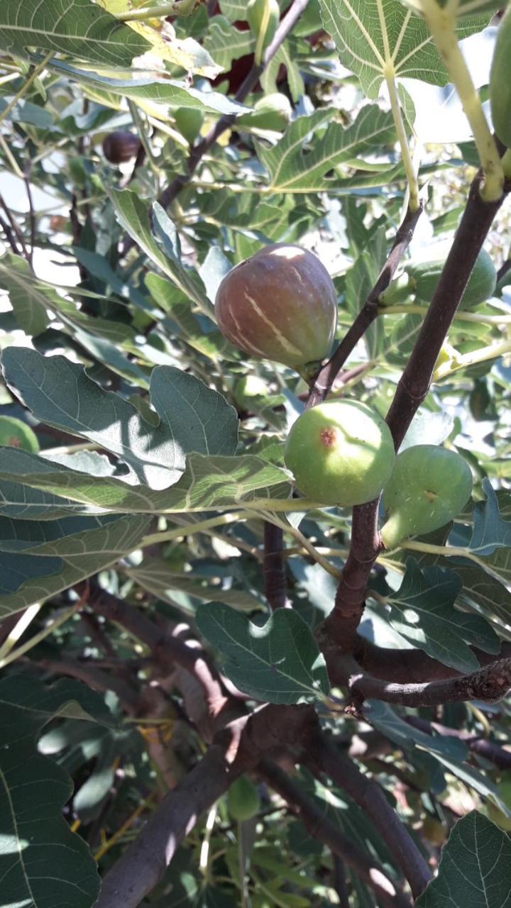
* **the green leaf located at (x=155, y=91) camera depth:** 56 centimeters
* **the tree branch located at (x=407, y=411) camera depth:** 50 centimeters
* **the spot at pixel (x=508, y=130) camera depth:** 39 centimeters
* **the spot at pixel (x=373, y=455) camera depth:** 48 centimeters
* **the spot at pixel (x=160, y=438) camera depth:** 53 centimeters
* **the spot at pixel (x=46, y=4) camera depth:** 54 centimeters
